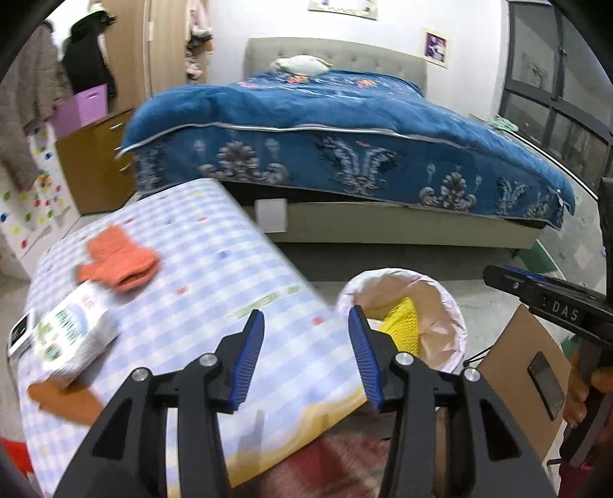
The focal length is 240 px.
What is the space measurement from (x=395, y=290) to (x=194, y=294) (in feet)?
1.393

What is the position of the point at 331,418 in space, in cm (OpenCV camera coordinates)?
(2.1, 12.9, 15.8)

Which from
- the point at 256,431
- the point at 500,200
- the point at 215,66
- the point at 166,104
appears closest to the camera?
the point at 256,431

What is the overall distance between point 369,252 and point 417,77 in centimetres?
226.9

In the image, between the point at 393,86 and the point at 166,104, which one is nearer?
the point at 166,104

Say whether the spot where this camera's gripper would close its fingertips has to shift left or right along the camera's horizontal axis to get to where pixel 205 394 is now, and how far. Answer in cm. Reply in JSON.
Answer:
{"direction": "left", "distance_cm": 2.9}

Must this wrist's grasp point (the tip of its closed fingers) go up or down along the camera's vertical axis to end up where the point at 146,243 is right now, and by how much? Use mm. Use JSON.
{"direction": "up", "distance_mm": 58}

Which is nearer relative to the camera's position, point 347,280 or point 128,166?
point 347,280

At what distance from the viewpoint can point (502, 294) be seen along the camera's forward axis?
790 mm

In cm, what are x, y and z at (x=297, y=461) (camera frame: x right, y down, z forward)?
(-0.6, 16.4, 13.9)

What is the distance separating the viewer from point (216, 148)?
0.492m

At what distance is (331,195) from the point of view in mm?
627

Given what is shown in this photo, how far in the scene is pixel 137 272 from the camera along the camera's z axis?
0.740 ft

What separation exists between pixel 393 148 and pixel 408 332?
434mm

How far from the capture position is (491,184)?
555mm

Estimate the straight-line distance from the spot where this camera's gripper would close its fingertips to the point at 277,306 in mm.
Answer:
108

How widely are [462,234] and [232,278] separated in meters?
0.841

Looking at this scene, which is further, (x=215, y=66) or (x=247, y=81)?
(x=215, y=66)

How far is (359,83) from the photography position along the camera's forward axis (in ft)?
5.029

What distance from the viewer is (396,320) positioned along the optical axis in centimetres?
45.9

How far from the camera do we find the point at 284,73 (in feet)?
5.063

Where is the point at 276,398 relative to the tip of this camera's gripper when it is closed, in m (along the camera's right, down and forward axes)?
(-0.024, 0.078, 0.036)

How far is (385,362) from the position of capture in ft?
0.249

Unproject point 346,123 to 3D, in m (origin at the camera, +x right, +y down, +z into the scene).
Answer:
(0.091, -0.304, 0.461)

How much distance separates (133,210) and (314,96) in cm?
51.7

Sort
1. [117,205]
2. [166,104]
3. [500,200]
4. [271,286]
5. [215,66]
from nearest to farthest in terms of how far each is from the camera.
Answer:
[271,286], [166,104], [500,200], [117,205], [215,66]

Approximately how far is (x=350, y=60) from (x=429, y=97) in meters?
0.985
